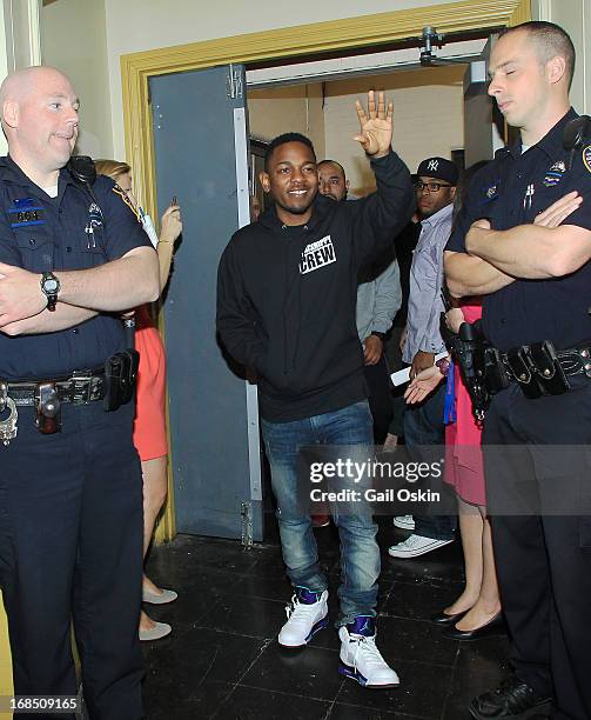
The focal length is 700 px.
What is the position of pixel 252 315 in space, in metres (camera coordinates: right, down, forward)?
(-0.17, -0.17, 2.73)

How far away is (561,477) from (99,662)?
1.41 m

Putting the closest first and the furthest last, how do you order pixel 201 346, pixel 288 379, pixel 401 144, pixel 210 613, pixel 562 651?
1. pixel 562 651
2. pixel 288 379
3. pixel 210 613
4. pixel 201 346
5. pixel 401 144

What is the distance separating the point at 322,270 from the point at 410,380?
100cm

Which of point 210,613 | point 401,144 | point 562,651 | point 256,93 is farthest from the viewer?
point 401,144

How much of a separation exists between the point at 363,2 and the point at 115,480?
241cm

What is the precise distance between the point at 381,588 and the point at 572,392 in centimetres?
159

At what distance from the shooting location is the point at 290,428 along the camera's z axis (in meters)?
2.56

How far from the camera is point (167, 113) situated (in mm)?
3564

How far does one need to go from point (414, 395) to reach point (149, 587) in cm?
143

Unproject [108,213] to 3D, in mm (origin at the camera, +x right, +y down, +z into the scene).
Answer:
(-551, -431, 2062)

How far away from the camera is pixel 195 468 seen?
12.3ft

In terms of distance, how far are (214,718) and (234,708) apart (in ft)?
0.25

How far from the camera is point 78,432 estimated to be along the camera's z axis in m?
1.91

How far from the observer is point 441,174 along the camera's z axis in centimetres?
347

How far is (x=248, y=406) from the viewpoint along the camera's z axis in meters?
3.60

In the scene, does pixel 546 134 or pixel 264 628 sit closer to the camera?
pixel 546 134

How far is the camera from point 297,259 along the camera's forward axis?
8.31 feet

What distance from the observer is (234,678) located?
2.47 meters

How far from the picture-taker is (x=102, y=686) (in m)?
2.01

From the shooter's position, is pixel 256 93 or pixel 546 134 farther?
pixel 256 93

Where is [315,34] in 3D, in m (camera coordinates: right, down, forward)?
(0.09, -1.50, 3.23)
